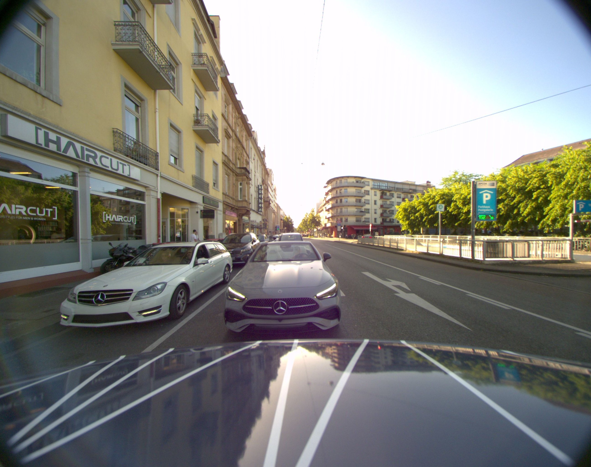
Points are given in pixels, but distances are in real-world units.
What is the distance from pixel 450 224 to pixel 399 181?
4478 cm

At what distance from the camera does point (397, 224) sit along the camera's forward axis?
67.1 m

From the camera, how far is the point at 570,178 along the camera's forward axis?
1398 centimetres

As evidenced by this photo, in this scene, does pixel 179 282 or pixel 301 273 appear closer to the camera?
pixel 301 273

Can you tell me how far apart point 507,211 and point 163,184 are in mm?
27661

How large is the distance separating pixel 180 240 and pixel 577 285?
1980cm

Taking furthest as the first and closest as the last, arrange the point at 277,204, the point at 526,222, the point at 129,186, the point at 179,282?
the point at 277,204 > the point at 526,222 > the point at 129,186 > the point at 179,282

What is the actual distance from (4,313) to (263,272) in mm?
5464

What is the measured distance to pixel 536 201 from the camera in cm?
1699

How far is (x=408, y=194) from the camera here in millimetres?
71297

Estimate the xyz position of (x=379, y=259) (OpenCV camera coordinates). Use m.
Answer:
(5.17, 1.46, 13.03)

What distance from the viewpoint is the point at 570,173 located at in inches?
551

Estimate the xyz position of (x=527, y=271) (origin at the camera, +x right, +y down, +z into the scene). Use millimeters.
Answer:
(9192, 1426, 8260)

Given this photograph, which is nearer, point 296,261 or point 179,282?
point 179,282

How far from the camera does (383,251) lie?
59.2 feet

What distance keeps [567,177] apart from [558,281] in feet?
42.1

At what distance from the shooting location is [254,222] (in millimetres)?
31105

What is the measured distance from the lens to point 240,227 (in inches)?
1008

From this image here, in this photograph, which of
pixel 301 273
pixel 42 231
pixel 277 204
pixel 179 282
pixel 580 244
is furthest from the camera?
pixel 277 204

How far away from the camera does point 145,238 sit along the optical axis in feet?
31.4

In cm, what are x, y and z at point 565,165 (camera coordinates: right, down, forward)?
(2086, -546, 1612)

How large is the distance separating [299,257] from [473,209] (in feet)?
33.2

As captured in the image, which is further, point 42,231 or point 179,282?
point 42,231
